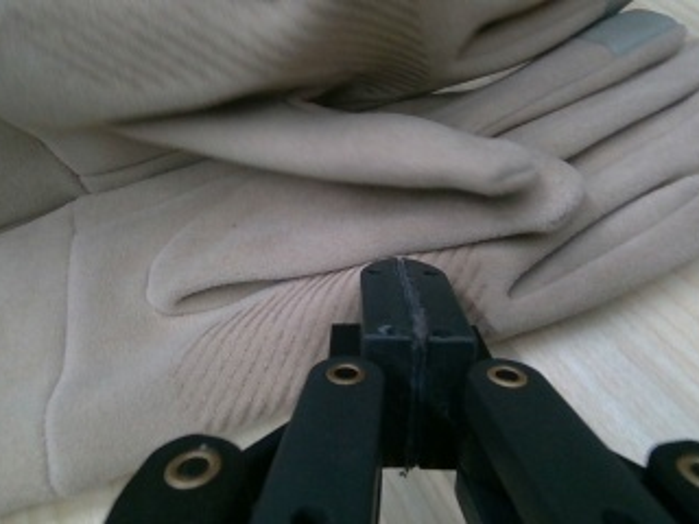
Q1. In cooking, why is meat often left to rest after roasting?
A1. Resting helps the meat keep more of its juices when it is sliced.

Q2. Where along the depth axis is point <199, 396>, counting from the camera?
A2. 99 millimeters

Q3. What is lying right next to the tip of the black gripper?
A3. Beige gloves are lying right next to the gripper's tip.

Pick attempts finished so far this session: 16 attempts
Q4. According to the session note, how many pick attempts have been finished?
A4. 16 attempts

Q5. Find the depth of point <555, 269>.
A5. 102 millimeters

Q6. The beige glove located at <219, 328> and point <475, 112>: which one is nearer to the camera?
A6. The beige glove located at <219, 328>

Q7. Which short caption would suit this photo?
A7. A black robotic gripper reaches toward soft beige gloves.

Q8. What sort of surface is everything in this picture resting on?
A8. Everything rests on a pale surface with a wood-grain look.

